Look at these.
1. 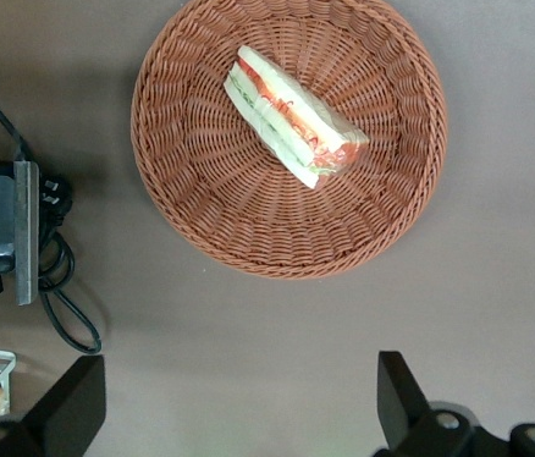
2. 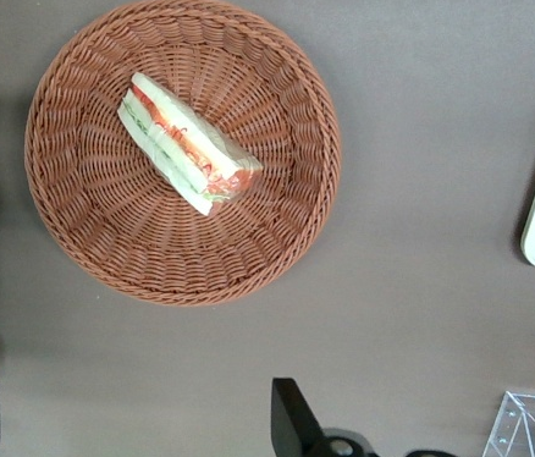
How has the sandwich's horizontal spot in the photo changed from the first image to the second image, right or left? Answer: left
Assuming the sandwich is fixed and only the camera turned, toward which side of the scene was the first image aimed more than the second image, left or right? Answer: left
